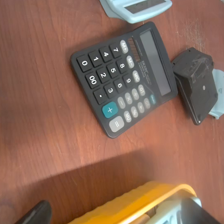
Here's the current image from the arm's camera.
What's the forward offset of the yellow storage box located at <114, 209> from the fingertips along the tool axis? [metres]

About 0.046 metres.

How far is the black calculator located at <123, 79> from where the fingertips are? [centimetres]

About 15.6 centimetres.

